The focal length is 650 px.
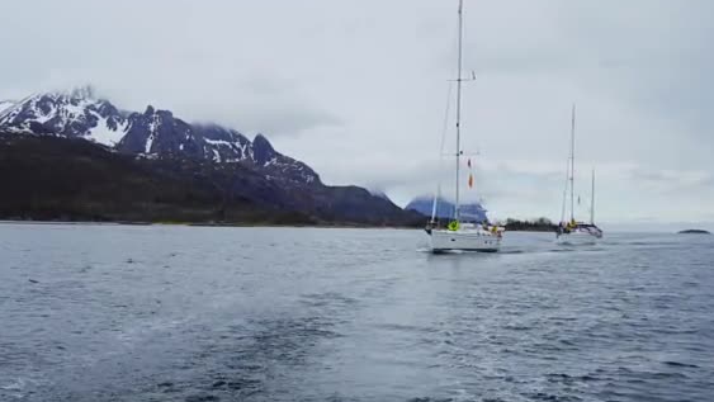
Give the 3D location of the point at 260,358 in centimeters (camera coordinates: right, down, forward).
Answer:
(-325, 531, 2190)

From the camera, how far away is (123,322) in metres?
28.5

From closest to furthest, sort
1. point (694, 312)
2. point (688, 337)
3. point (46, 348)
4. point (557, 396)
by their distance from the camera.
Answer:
point (557, 396)
point (46, 348)
point (688, 337)
point (694, 312)

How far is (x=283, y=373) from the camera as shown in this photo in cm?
1979

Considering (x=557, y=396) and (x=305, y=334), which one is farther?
(x=305, y=334)

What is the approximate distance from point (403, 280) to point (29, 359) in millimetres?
32638

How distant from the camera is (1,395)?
17.0 metres

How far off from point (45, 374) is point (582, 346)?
1861 centimetres

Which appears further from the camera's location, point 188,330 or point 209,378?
point 188,330

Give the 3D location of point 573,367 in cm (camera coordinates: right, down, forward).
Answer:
(707, 542, 2123)

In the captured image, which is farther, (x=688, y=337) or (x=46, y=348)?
(x=688, y=337)

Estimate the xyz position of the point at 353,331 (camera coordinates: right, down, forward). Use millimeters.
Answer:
(-161, 5507, 27378)

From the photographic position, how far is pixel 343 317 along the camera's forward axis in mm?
31313

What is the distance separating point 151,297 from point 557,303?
77.1ft

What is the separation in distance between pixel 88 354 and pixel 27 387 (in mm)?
4362

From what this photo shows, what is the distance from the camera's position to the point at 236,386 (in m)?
18.2

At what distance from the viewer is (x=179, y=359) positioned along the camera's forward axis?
21.5 meters

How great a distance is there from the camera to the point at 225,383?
60.5ft

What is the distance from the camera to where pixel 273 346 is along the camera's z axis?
23.9 metres

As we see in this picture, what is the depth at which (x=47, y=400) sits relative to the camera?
16.5 metres

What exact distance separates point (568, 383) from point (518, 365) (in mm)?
2472

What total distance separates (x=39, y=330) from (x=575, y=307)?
26.9m

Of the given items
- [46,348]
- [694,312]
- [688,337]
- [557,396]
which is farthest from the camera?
[694,312]
